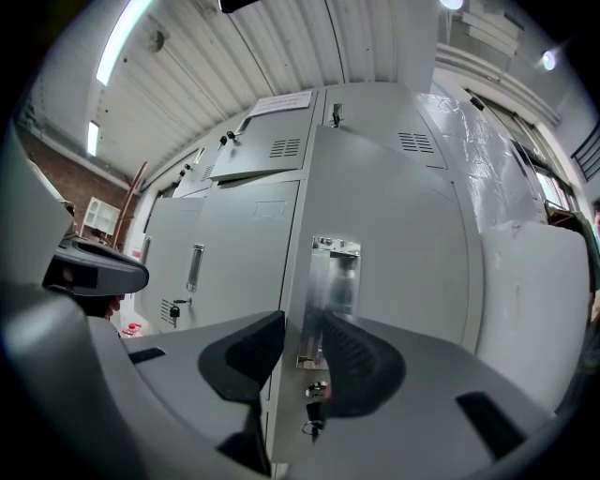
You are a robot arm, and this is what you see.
the surface at <281, 191> depth from viewpoint: 27.1 cm
straight-line distance the surface at <393, 138> to the surface at <222, 130>: 68.8 cm
nearer of the surface at <393, 138> and the surface at <366, 330>: the surface at <366, 330>
